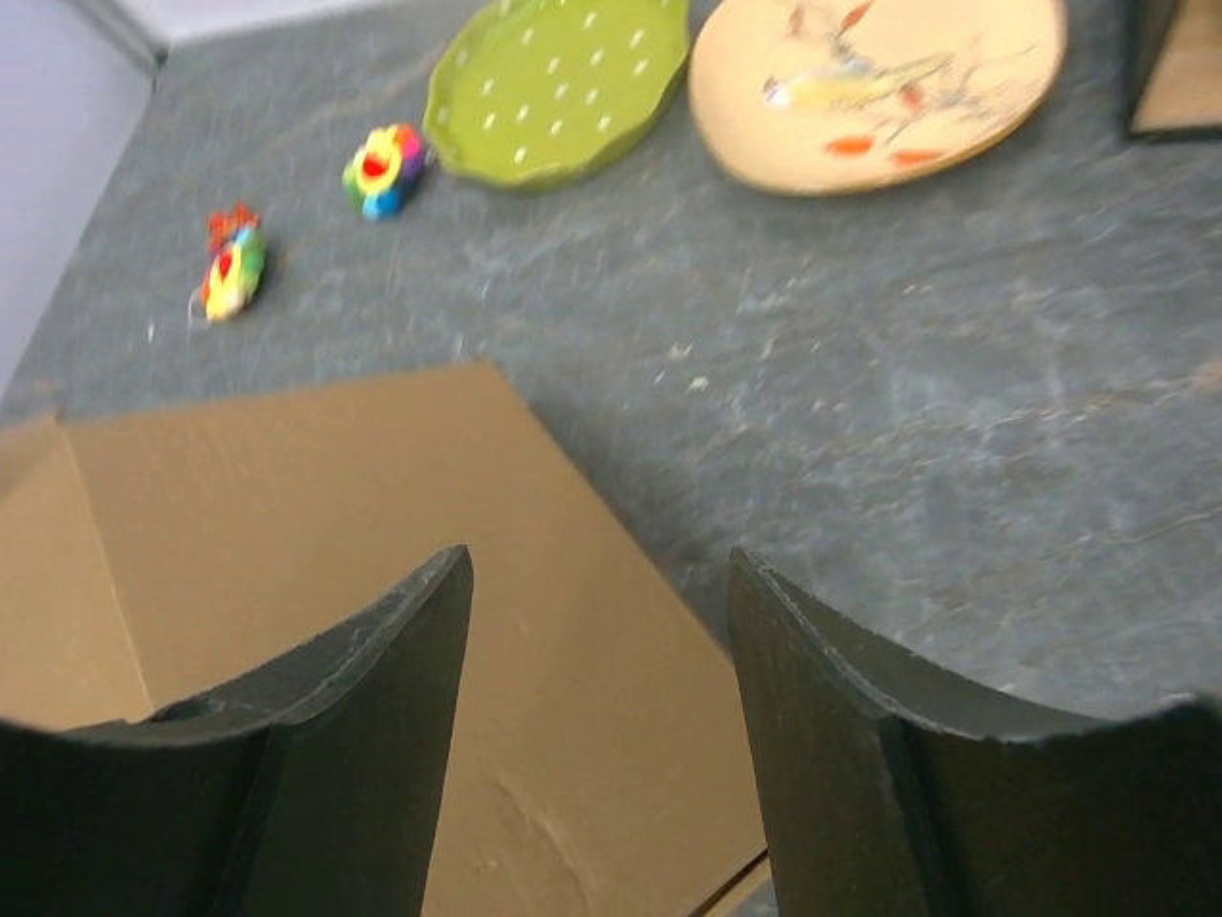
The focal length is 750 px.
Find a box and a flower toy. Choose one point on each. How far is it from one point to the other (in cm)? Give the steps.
Box: pixel (1159, 113), depth ~ 35.5 cm
Flower toy: pixel (384, 172), depth ~ 53.1 cm
Offset across the image ~ 42.7 cm
Depth offset = 53.1 - 35.5 = 17.6 cm
Distance = sqrt(offset across the image**2 + depth offset**2) = sqrt(42.7**2 + 17.6**2) = 46.2 cm
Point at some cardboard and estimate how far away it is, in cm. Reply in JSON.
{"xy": [188, 543], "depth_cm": 26.3}
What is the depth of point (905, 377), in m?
0.37
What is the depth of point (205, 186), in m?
0.63
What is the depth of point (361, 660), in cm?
9.0
